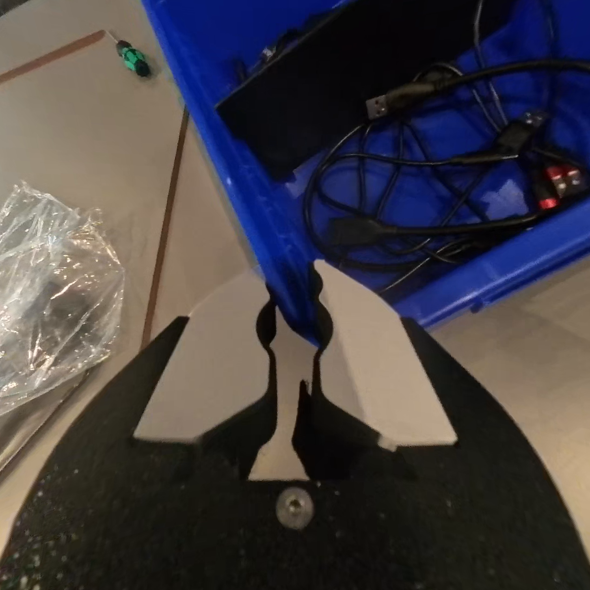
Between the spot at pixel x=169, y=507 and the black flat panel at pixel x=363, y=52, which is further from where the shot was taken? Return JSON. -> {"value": "black flat panel at pixel x=363, y=52"}
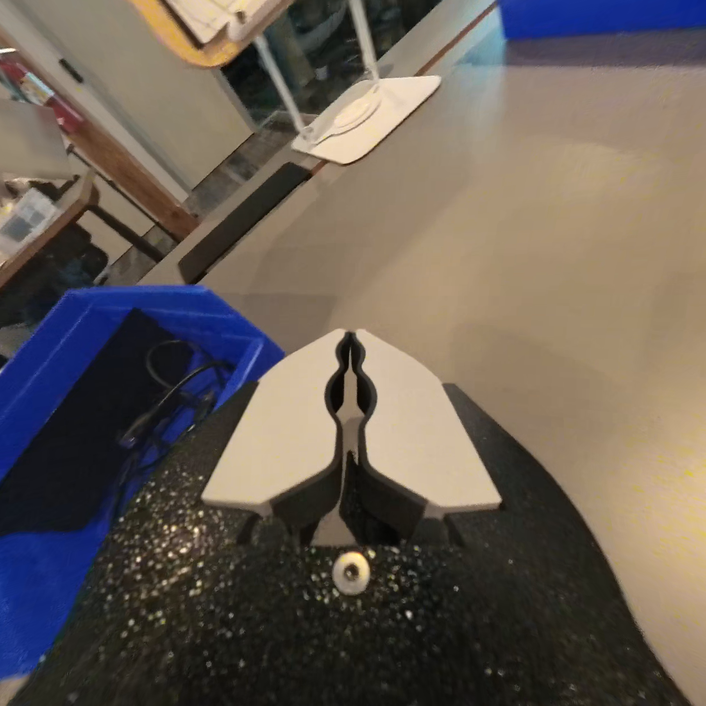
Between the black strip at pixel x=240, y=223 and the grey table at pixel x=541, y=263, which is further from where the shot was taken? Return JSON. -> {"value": "black strip"}
